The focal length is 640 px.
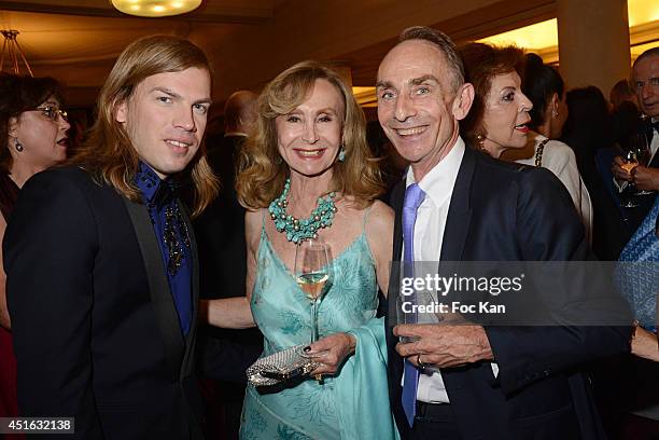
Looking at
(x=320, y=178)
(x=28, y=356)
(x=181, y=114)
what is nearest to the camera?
(x=28, y=356)

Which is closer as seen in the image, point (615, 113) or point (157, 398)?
point (157, 398)

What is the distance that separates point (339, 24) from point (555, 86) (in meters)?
6.36

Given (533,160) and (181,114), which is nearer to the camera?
(181,114)

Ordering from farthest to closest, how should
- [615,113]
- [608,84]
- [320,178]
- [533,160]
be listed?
1. [608,84]
2. [615,113]
3. [533,160]
4. [320,178]

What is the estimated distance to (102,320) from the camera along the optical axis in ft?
5.22

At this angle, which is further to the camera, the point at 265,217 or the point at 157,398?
the point at 265,217

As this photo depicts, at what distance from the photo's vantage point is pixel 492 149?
114 inches

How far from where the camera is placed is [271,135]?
97.9 inches

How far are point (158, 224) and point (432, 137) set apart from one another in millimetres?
817

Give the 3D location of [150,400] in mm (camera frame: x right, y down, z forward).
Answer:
(-465, 467, 1669)

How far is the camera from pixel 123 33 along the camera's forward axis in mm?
12422

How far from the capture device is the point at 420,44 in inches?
74.3

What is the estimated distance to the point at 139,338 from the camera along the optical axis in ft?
5.38

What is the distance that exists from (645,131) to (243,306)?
2.26 m

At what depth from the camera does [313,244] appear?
178 centimetres

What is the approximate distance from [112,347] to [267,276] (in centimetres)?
79

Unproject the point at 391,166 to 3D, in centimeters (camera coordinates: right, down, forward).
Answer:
(43, -37, 443)

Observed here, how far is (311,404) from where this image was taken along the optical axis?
84.9 inches

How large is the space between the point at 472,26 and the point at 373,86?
6.93 metres

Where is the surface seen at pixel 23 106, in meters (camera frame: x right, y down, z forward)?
(-1.46, -0.54, 3.07)

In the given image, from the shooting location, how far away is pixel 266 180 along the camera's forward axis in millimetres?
2512

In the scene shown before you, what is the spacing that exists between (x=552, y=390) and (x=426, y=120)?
81cm
